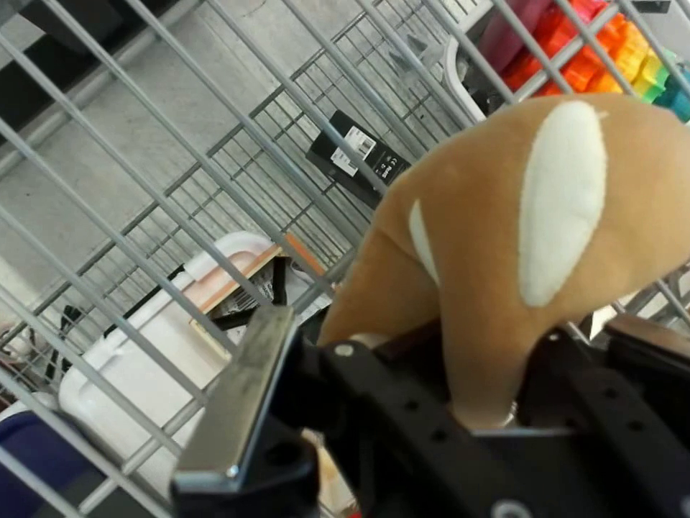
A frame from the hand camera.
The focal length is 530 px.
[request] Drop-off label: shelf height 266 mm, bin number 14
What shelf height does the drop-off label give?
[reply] 266 mm
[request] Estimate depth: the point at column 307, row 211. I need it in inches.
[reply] Maybe 32.9 inches.
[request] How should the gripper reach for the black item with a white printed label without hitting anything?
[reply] Go in from above, clear of the wire bars
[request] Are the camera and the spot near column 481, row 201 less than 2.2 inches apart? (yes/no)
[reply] no
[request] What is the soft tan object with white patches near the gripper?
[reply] a plush toy
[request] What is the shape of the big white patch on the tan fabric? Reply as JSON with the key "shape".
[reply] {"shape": "elongated oval"}
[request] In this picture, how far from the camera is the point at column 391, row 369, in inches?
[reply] 4.6 inches from the camera.
